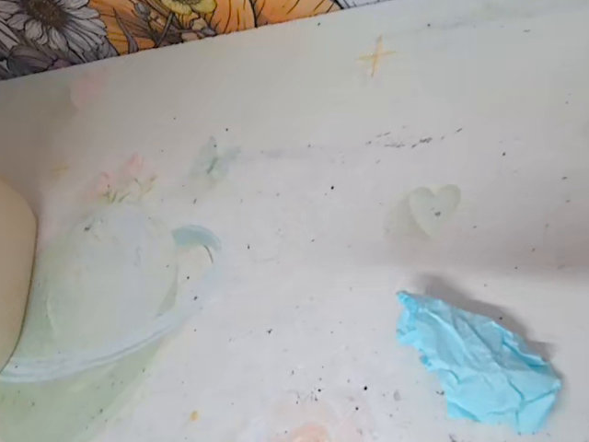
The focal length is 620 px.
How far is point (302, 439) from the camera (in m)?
0.35
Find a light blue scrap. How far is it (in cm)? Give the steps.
Position in the image: (502, 385)
Edges: (397, 339), (555, 399)
Span in the image = √((555 − 397)² + (399 − 339)²) = 169 px
True span ≈ 8.5 cm
Distance from the camera = focal length × true span / span in the image = 620 × 8.5 / 169 = 31.2 cm
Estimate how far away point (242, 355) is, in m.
0.40
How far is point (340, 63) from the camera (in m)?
0.47
